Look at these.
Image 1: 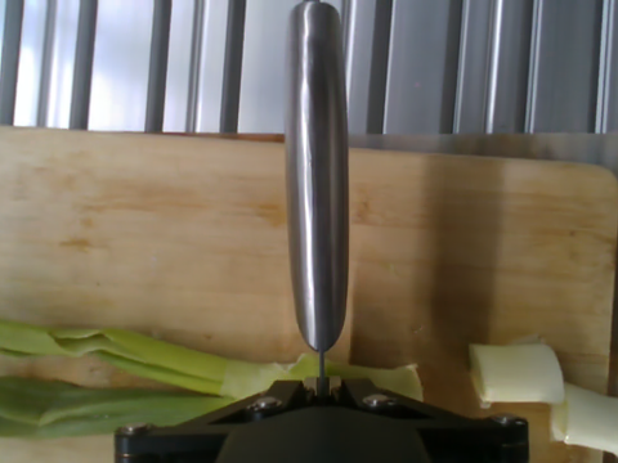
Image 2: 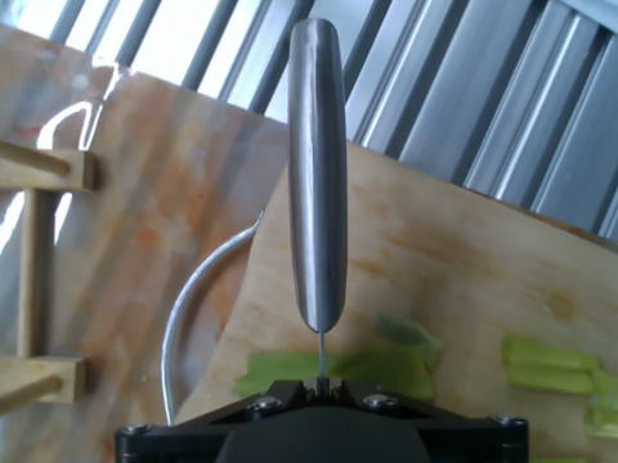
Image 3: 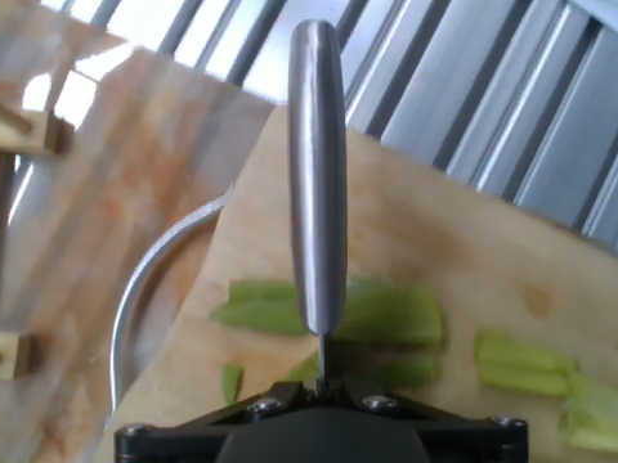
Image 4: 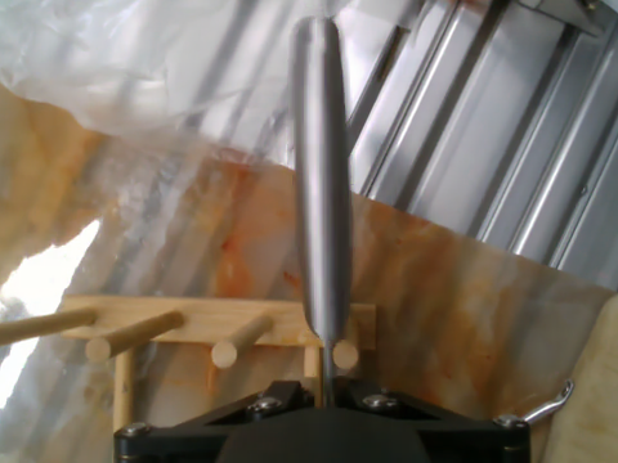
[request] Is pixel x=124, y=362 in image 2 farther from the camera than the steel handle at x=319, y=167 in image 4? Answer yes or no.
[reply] yes
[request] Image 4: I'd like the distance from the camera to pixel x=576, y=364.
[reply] 28.1cm
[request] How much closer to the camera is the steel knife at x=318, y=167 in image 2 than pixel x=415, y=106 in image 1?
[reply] 15.8cm
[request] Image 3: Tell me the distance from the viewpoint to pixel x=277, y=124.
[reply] 29.3cm
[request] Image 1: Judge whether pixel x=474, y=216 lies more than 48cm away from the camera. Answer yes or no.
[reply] no
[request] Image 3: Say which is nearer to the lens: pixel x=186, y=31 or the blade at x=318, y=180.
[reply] the blade at x=318, y=180
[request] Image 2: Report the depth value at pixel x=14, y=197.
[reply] 33.1cm
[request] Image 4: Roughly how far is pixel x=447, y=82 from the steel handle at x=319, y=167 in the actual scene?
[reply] 17.5cm
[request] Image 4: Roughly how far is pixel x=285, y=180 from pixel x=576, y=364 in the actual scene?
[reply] 17.2cm
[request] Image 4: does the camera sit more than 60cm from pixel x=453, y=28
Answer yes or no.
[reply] no
